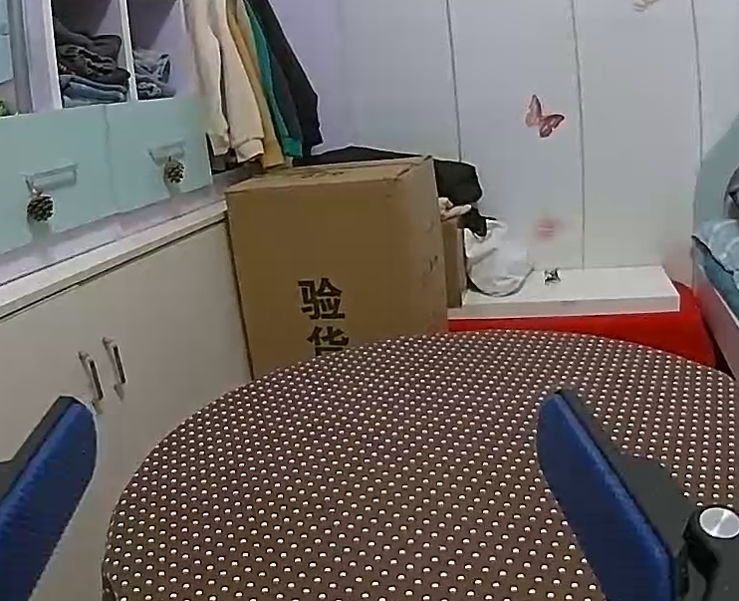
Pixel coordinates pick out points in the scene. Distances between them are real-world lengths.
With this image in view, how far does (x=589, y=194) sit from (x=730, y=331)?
666 mm

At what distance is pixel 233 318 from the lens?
1.494 meters

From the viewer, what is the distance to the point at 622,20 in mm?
1633

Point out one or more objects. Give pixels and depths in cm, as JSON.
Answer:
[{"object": "table", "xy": [414, 515], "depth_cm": 43.2}]

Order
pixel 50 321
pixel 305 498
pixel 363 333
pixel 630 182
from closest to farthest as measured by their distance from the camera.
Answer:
pixel 305 498, pixel 50 321, pixel 363 333, pixel 630 182

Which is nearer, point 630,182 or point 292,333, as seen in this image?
point 292,333

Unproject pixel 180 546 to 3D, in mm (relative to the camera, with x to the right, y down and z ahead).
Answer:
(-133, 183, 410)

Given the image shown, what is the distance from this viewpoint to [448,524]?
416 millimetres

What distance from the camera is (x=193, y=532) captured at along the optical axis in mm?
427

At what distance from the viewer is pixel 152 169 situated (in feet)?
4.310

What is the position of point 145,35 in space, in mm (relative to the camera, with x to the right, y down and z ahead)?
(-578, -683, 1420)

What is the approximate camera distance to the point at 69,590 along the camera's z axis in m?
0.936

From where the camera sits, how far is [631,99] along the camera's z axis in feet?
5.616

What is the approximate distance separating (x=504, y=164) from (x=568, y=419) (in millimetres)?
1884

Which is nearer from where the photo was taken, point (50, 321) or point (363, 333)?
point (50, 321)

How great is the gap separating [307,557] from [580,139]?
1708 mm

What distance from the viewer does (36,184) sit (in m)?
0.996

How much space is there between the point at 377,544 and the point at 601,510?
1.129 feet
